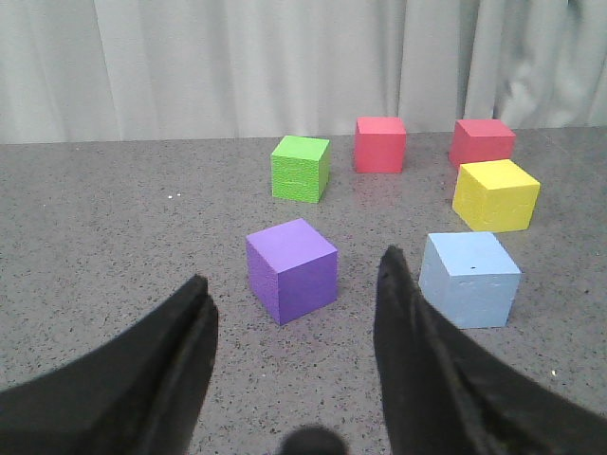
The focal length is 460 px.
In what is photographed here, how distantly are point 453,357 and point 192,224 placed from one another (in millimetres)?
483

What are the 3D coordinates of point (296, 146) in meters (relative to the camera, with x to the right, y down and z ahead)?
(-0.010, -0.074, 0.575)

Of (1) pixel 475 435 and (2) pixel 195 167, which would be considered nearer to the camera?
(1) pixel 475 435

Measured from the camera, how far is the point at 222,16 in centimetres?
65.8

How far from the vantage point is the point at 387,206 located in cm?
57.2

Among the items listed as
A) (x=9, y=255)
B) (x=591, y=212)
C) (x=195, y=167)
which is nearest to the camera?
(x=9, y=255)

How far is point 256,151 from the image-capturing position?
0.706 metres

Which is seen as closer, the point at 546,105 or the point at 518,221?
the point at 518,221

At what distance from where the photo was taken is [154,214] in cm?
55.4

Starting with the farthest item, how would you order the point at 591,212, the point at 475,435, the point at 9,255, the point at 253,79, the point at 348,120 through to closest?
the point at 348,120 → the point at 253,79 → the point at 591,212 → the point at 9,255 → the point at 475,435

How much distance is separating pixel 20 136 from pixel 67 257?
34.7 cm

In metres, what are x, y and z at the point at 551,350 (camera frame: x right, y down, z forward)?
(0.201, 0.117, 0.382)

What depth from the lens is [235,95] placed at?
716 mm

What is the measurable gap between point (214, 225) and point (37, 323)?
19.9 cm

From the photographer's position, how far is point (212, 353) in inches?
4.42

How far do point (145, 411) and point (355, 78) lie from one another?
2.256 feet

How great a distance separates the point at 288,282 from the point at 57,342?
198 mm

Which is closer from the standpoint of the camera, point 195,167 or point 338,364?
point 338,364

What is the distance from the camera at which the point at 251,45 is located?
68.1 centimetres

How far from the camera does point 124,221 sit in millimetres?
542

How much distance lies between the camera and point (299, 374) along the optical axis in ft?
1.183

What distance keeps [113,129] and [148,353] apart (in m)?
0.717

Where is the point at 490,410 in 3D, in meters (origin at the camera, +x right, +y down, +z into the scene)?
(0.027, 0.029, 0.067)
